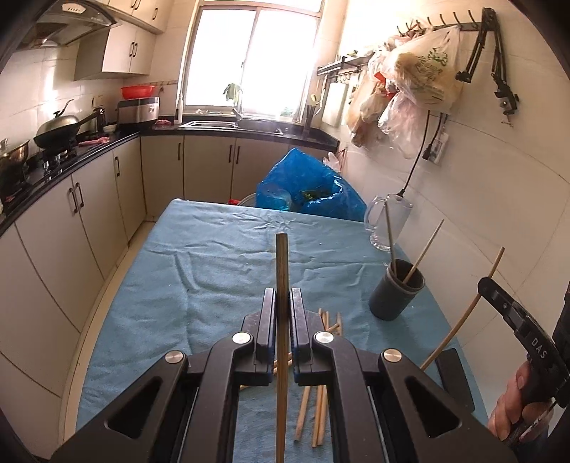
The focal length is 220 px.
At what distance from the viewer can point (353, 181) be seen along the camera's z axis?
1.195 m

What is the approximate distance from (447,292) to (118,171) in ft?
5.593

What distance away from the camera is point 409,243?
0.723 metres

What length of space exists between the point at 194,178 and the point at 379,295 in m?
1.468

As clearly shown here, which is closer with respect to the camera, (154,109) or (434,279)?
(434,279)

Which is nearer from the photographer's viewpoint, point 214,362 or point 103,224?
point 214,362

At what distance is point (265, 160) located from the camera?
1.456m

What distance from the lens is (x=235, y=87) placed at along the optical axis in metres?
1.404

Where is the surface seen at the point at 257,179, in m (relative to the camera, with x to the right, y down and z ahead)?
(-0.186, -0.424, 1.530)

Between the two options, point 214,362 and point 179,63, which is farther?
point 179,63

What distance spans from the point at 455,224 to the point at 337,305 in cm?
46.3

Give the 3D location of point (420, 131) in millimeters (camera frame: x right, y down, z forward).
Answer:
(501, -391, 611)

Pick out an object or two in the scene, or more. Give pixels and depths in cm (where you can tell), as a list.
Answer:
- glass mug (399,217)
- brown wooden chopstick (281,263): 12.7 cm
- dark grey cup (396,289): 34.1 cm
- blue cloth (199,285): 37.1 cm
- blue plastic bag (306,185): 90.6 cm

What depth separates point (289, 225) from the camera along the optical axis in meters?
0.594

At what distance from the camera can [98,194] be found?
85.3cm

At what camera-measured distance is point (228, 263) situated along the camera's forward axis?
432 mm

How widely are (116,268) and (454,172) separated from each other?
1801 mm

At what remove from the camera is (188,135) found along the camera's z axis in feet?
4.177
